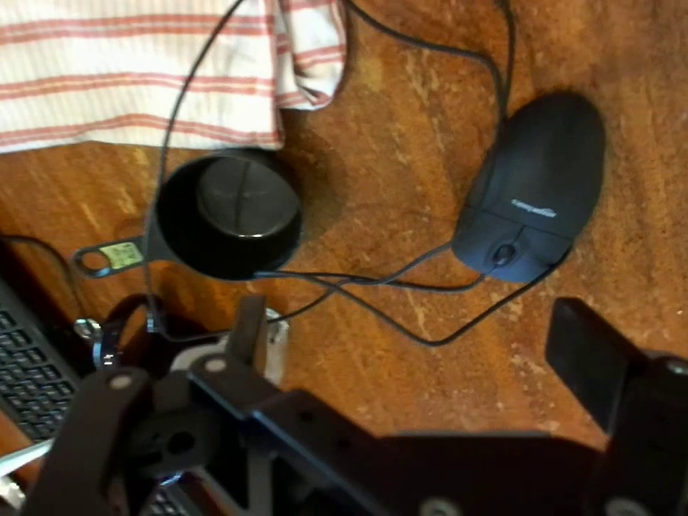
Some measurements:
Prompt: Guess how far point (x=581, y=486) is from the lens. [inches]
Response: I'd estimate 3.4 inches.

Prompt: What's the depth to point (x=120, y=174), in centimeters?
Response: 33.7 centimeters.

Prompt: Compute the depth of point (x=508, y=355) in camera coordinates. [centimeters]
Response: That's 36.4 centimeters.

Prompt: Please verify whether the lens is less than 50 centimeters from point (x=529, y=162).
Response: Yes

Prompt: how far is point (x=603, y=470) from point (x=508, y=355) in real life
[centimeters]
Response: Around 29.5 centimeters, point to point.

